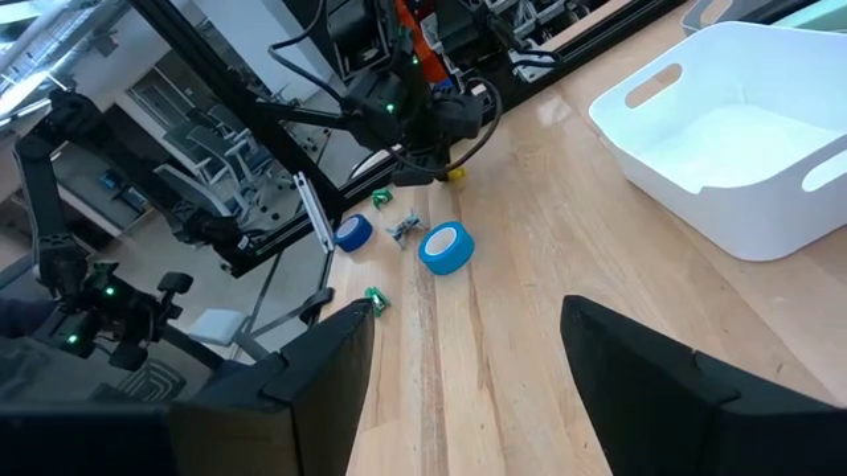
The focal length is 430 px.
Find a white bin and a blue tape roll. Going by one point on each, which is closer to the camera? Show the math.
White bin: pixel (731, 144), depth ≈ 37.5 cm
Blue tape roll: pixel (445, 250), depth ≈ 47.4 cm
Compare the depths: 37.5 < 47.4
Closer: white bin
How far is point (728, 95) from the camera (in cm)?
40.1
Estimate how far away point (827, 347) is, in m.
0.24
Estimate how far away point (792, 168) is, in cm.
23.9
